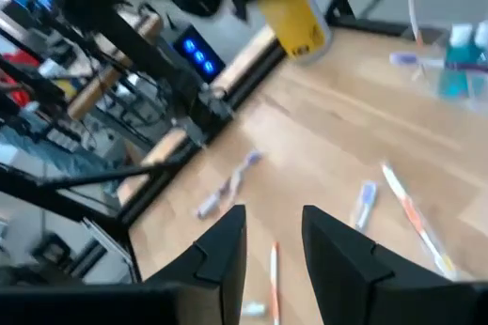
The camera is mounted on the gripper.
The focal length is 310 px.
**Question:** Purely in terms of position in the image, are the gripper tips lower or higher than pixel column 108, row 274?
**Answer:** Higher.

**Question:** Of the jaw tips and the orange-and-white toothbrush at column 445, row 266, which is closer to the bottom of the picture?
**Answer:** The orange-and-white toothbrush at column 445, row 266.

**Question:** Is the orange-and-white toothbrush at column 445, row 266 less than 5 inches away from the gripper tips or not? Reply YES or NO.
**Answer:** NO.

